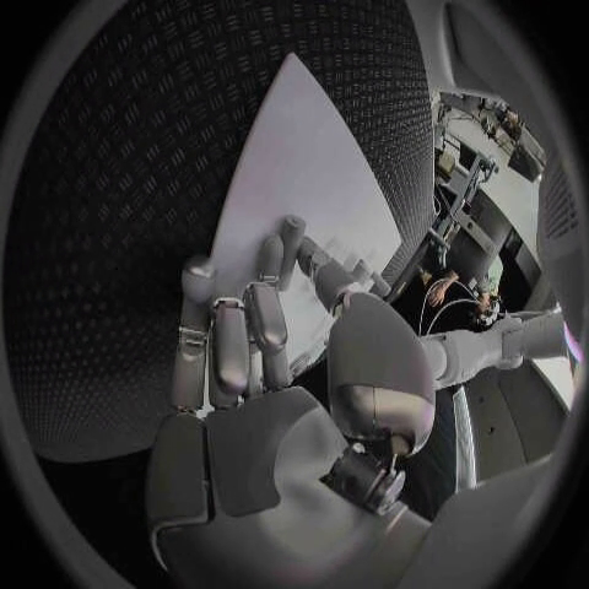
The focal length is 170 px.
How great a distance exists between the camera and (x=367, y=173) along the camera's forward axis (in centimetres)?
13.2

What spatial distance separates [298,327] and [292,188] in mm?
174

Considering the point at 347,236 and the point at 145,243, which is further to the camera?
the point at 347,236

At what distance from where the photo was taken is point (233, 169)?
0.08 meters

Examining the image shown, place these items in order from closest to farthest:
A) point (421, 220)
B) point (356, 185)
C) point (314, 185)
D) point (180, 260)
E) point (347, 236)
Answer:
1. point (180, 260)
2. point (314, 185)
3. point (356, 185)
4. point (347, 236)
5. point (421, 220)

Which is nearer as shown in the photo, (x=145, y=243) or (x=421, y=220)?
(x=145, y=243)

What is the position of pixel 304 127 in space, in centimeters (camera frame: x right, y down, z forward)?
(0.9, -8.0, 7.9)

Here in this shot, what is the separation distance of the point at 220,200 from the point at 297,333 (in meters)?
0.20

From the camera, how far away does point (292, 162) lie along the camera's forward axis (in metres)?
0.09

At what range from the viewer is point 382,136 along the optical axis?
116 millimetres

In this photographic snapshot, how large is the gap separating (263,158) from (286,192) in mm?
26

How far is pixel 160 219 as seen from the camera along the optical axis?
66 millimetres

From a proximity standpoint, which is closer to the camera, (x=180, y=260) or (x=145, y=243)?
(x=145, y=243)

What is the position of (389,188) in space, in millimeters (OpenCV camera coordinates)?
(131, -111, 177)

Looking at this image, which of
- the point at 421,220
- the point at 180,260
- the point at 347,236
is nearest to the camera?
the point at 180,260

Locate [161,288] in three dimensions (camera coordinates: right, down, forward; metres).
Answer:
(-0.084, -0.003, 0.088)

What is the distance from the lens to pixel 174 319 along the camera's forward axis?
0.355 ft

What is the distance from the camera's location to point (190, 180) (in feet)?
0.22

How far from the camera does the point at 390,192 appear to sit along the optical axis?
7.24 inches

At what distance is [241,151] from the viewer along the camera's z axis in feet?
0.24

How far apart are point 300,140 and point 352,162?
58 millimetres

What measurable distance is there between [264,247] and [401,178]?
0.21 m

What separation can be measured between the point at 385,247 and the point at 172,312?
33.1 cm
